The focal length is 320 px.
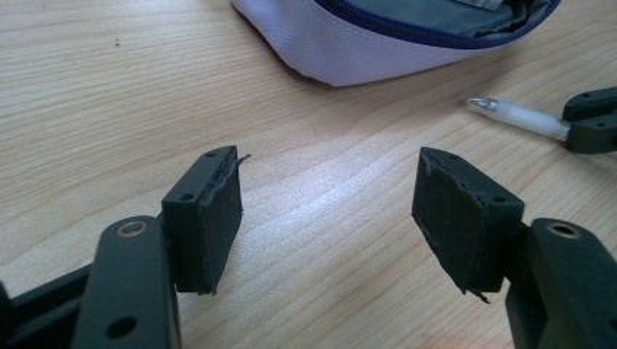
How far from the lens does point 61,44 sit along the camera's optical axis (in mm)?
139

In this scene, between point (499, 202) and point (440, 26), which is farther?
point (440, 26)

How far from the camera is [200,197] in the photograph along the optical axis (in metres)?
0.072

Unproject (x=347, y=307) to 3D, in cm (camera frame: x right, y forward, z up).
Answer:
(1.4, 11.2, -4.8)

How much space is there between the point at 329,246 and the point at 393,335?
0.038 m

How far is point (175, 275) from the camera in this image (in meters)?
0.074

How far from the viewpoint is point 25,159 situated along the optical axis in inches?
4.36

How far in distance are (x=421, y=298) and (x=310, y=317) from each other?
44mm

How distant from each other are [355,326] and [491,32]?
0.202 meters

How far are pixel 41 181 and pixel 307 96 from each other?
0.371ft

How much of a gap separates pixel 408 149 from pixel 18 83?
170mm

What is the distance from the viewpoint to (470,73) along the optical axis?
0.670 ft

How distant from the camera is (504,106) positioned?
0.180 meters

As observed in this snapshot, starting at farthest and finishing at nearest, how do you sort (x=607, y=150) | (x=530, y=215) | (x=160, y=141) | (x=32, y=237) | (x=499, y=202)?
(x=607, y=150), (x=530, y=215), (x=160, y=141), (x=32, y=237), (x=499, y=202)

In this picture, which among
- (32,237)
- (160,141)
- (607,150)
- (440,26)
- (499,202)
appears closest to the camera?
(499,202)

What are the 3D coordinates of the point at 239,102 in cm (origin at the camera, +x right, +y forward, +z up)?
(-3.1, 14.6, 3.3)

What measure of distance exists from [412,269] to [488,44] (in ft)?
0.397

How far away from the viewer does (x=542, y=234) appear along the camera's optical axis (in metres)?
0.065

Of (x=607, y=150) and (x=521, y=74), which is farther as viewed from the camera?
(x=521, y=74)

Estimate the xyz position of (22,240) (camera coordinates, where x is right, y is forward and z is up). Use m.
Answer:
(-0.090, 0.098, -0.021)

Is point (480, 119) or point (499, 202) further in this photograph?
point (480, 119)

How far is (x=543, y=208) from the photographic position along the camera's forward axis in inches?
6.28

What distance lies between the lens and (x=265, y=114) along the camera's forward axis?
0.146m
